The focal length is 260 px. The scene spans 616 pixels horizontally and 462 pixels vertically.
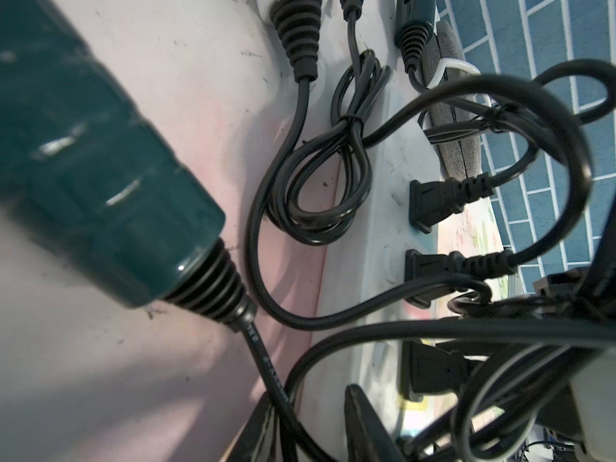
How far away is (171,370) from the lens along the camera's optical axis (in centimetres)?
7.4

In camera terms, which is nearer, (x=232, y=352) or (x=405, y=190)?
(x=232, y=352)

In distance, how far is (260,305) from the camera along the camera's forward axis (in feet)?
0.315

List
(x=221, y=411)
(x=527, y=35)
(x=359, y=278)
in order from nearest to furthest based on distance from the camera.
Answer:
1. (x=221, y=411)
2. (x=359, y=278)
3. (x=527, y=35)

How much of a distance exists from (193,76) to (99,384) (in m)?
0.087

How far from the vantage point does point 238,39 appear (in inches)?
4.12

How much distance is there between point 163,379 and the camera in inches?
2.86

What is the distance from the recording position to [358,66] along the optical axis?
5.24 inches

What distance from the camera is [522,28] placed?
0.385 m

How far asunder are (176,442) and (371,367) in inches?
2.74

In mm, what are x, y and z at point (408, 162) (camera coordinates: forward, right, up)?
(154, 60, 38)

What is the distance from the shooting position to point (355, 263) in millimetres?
113

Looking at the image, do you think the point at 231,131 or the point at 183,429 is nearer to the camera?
the point at 183,429

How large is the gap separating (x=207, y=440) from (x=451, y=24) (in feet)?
1.834

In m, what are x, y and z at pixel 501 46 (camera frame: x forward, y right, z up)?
(0.407, 0.301, 0.266)

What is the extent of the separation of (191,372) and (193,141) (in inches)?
2.66

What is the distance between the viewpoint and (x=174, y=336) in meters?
0.076

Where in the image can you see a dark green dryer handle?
[84, 160]
